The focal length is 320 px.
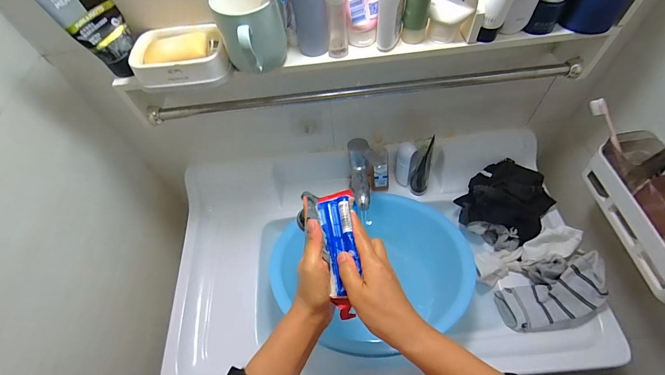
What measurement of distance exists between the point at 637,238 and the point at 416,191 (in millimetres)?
380

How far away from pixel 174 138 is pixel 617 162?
0.83m

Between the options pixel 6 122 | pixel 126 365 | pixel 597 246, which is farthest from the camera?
pixel 597 246

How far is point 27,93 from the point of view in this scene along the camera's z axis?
46.2cm

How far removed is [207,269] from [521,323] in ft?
2.04

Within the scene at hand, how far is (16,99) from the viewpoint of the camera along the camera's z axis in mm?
446

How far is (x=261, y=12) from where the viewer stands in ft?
1.20

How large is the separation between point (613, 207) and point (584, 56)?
0.791 ft

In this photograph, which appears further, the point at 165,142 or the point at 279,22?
the point at 165,142

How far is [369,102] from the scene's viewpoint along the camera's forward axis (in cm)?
66.2

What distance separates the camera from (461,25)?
435 millimetres

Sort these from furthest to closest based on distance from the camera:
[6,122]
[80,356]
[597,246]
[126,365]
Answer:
[597,246], [126,365], [80,356], [6,122]

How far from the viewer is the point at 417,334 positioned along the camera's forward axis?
11.82 inches

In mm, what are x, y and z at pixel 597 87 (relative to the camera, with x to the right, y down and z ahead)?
(524, -197, 627)

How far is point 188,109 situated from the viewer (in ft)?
1.68

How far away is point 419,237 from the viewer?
67.3cm

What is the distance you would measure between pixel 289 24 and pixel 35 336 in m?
0.57

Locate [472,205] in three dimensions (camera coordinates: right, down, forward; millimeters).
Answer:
(286, 36, 651)

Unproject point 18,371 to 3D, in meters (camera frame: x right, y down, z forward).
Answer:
(-0.420, 0.246, 0.425)

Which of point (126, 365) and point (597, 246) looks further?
point (597, 246)

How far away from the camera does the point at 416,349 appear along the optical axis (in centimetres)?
29.6

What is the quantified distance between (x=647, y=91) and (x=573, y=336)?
1.442 ft

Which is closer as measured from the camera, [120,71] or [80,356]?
[120,71]
